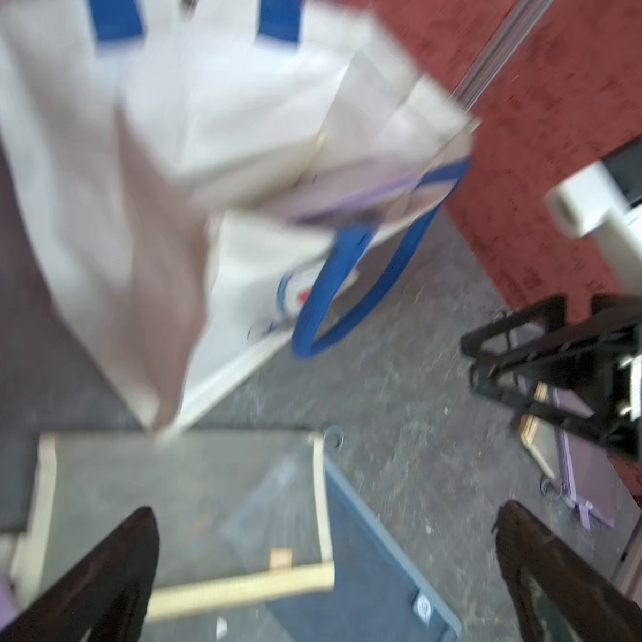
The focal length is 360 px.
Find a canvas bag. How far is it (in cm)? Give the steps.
Location: (166, 110)
Opposite edges: (25, 228), (448, 96)
Apparent span = √((448 − 25)² + (228 − 96)²) = 443 px
Real span ≈ 34.6 cm
Depth = focal length × real span ÷ apparent span = 360 × 34.6 ÷ 443 = 28.1 cm
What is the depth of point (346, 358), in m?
0.437
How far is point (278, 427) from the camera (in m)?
0.358
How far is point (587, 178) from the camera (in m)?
0.197
